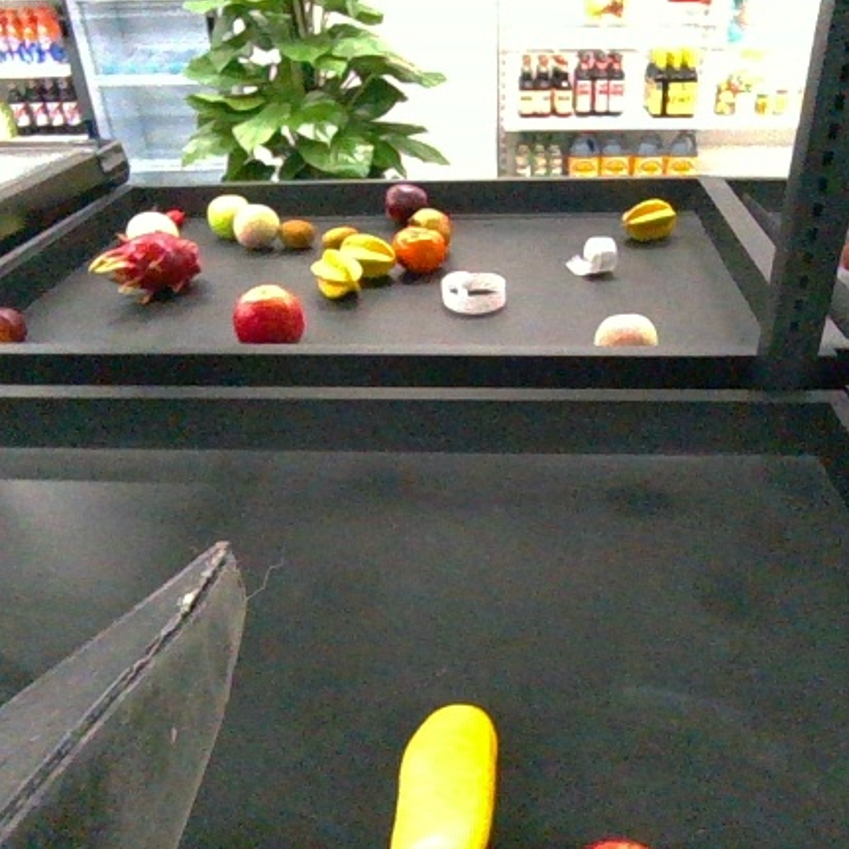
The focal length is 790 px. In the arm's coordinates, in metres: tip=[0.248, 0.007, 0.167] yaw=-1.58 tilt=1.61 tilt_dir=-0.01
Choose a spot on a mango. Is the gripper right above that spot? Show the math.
Mango: at (447, 779)
Spot straight below the gripper: below the picture
Gap right in the picture: about -0.042 m
Gap up in the picture: about 0.235 m
Picture right, in the arm's axes = (cos(yaw), sin(yaw)) = (cos(-1.58), sin(-1.58)) = (-0.009, -1.000)
Picture up, in the arm's axes = (-sin(yaw), cos(yaw)) = (1.000, -0.009)
Move = gap right * picture right + gap up * picture up = -0.042 * (-0.009, -1.000) + 0.235 * (1.000, -0.009) = (0.235, 0.040) m
Target = tip + move = (0.248, 0.007) + (0.235, 0.040) = (0.483, 0.047) m
Length of the move = sqrt(0.235^2 + 0.040^2) = 0.238 m
Lined up (within 0.02 m)? 0.238 >= 0.02, so no
